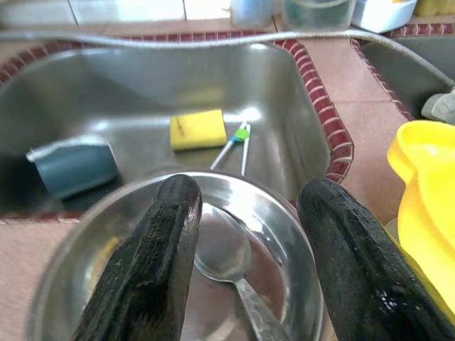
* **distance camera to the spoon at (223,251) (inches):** 7.0
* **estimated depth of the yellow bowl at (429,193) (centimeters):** 12.9
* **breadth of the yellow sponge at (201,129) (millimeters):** 92
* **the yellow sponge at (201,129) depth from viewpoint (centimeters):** 48.6
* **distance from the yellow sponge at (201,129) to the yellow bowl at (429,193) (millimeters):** 391
